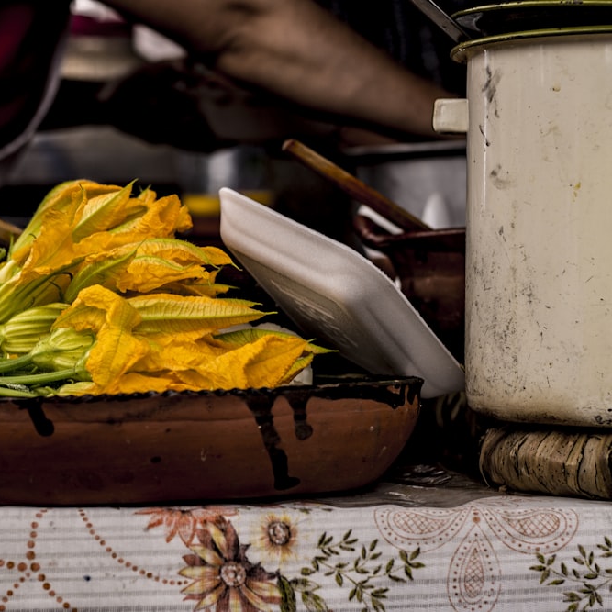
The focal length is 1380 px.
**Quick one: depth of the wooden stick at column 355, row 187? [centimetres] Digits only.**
108.3

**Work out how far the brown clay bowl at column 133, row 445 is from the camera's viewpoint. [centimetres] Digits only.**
83.6

